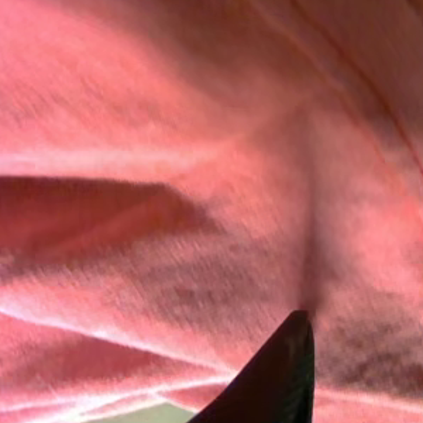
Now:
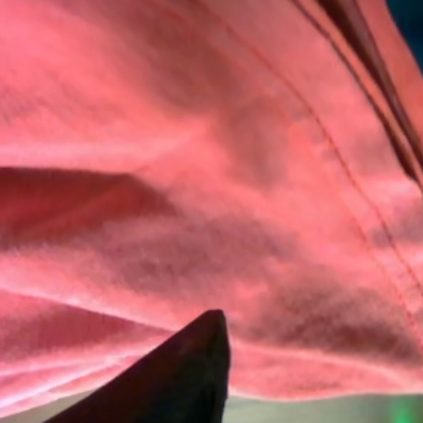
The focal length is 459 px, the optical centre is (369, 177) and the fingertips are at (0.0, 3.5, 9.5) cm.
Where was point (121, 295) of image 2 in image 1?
[155, 327]
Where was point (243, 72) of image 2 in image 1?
[305, 58]
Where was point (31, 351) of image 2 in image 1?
[55, 383]
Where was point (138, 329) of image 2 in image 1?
[174, 362]
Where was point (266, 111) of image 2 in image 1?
[331, 108]
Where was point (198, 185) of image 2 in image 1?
[243, 197]
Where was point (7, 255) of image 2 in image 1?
[23, 282]
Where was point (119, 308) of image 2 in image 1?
[152, 342]
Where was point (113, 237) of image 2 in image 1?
[144, 259]
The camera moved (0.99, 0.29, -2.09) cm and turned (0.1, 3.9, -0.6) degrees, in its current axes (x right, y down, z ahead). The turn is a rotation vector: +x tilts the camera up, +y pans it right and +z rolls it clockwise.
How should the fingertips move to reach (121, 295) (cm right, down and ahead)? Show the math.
Same point in image 1: (155, 327)
Lens distortion: small
With the camera's turn undone = (155, 327) rotated by (-0.1, -3.9, 0.6) degrees = (114, 331)
Shift in y = 331 - 295 = 36 px
Pixels from centre = 331 - 177 = 154 px
Depth = (focal length * move down - pixels from centre * move ahead) / shift = (459 * 0.29 - 154 * (-2.09)) / 36 = (133.11 - (-321.86)) / 36 = 454.97 / 36 = 12.6 cm
Right of the camera = (x - centre x) * depth / focal length = (121 - 369) * 12.6 / 459 = -6.8 cm
Down from the camera = (y - centre y) * depth / focal length = (295 - 177) * 12.6 / 459 = 3.2 cm
Offset = (right, down, depth) - fingertips = (-6.8, 3.2, 12.6) - (0.0, 3.5, 9.5) = (-6.8, -0.3, 3.1) cm
Between the fingers? no
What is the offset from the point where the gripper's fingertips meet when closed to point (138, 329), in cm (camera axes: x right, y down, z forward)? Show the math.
Same point in image 1: (174, 362)
Lens distortion: small
With the camera's turn undone = (174, 362) rotated by (-0.1, -3.9, 0.6) degrees = (134, 367)
Shift in y = 367 - 329 = 38 px
Pixels from centre = 367 - 177 = 190 px
Depth = (focal length * move down - pixels from centre * move ahead) / shift = (459 * 0.29 - 190 * (-2.09)) / 38 = (133.11 - (-397.1)) / 38 = 530.21 / 38 = 14.0 cm
Right of the camera = (x - centre x) * depth / focal length = (138 - 369) * 14.0 / 459 = -7.0 cm
Down from the camera = (y - centre y) * depth / focal length = (329 - 177) * 14.0 / 459 = 4.6 cm
Offset = (right, down, depth) - fingertips = (-7.0, 4.6, 14.0) - (0.0, 3.5, 9.5) = (-7.0, 1.1, 4.5) cm
Between the fingers? no
